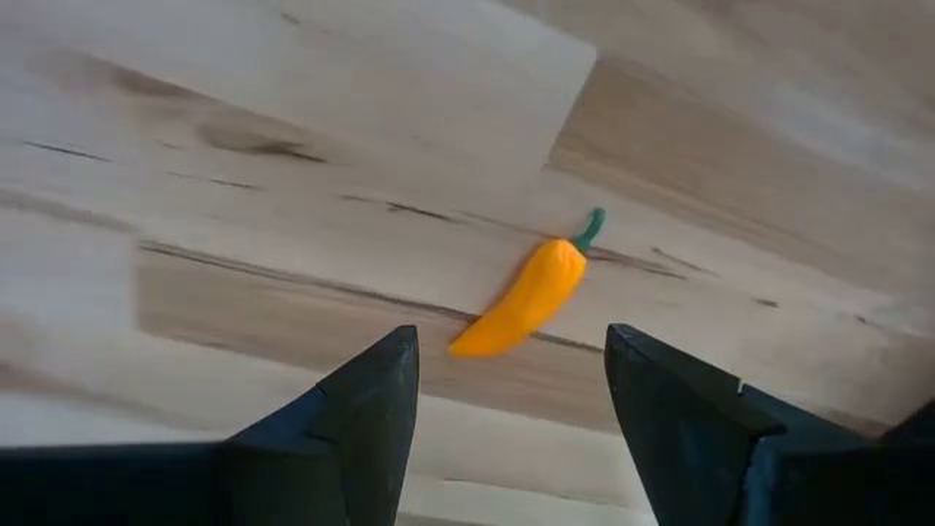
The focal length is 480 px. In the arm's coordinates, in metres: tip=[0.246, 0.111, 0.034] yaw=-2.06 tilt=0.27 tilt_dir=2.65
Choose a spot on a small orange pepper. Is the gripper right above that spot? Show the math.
Small orange pepper: pixel (528, 298)
Where the gripper would land: (511, 247)
Offset right in the picture: about 0.005 m
Offset up in the picture: about -0.013 m
Picture right, in the arm's axes = (cos(yaw), sin(yaw)) = (cos(-2.06), sin(-2.06)) = (-0.470, -0.883)
Picture up, in the arm's axes = (-sin(yaw), cos(yaw)) = (0.883, -0.470)
Move = offset right * picture right + offset up * picture up = 0.005 * (-0.470, -0.883) + (-0.013) * (0.883, -0.470) = (-0.014, 0.002) m
Goal = tip + move = (0.246, 0.111) + (-0.014, 0.002) = (0.232, 0.113) m
Distance to move = sqrt((-0.014)^2 + 0.002^2) = 0.014 m
Lined up (within 0.02 m)? 0.014 < 0.02, so yes
